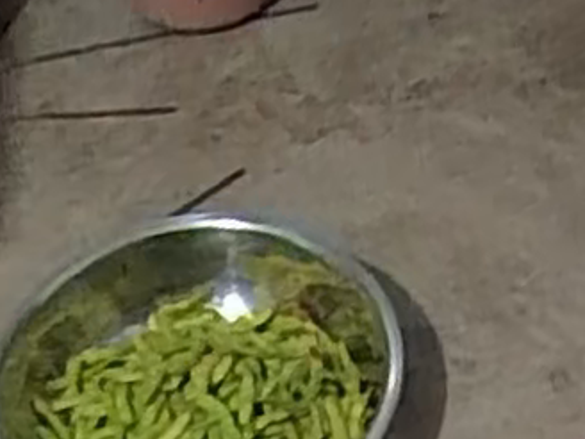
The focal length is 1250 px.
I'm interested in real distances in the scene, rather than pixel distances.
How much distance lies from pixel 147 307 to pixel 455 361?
0.945 feet

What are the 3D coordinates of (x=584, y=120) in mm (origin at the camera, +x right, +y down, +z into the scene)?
(332, -113, 1408)

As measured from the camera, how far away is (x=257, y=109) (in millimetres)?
1419

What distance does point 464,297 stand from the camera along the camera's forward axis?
1221mm

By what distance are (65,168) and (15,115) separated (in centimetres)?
9.9

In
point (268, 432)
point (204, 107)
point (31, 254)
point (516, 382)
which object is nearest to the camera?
point (268, 432)

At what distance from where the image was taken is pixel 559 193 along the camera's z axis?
131.2cm

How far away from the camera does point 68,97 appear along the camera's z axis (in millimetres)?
1436

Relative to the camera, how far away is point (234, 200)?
1316 mm

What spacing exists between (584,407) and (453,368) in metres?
0.124

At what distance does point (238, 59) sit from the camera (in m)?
1.471

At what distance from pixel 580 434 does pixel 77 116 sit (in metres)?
0.657

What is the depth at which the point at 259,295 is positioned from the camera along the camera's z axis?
3.940 ft

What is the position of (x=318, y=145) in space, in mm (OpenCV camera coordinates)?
(29, -82, 1389)

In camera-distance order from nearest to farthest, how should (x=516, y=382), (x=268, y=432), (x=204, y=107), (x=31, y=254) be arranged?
(x=268, y=432)
(x=516, y=382)
(x=31, y=254)
(x=204, y=107)

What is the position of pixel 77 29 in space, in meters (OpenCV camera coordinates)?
(-0.254, -0.225, 1.516)

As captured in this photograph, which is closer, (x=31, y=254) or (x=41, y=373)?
(x=41, y=373)

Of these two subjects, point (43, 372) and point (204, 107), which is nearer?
point (43, 372)

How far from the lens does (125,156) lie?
1372 millimetres

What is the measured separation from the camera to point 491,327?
1.192 m

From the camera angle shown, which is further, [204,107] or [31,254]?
[204,107]

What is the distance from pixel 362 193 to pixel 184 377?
0.354 m

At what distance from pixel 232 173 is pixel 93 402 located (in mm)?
343
